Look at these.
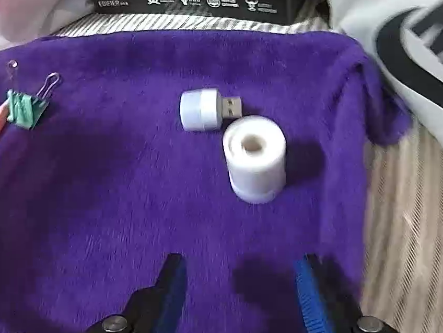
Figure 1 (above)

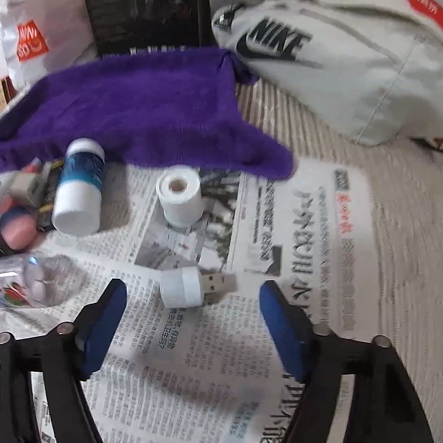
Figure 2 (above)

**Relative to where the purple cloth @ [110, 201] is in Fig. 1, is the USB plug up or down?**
up

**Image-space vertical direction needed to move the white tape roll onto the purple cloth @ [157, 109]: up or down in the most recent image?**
up

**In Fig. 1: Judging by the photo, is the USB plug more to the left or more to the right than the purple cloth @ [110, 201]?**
right

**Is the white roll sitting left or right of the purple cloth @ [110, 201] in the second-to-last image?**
right

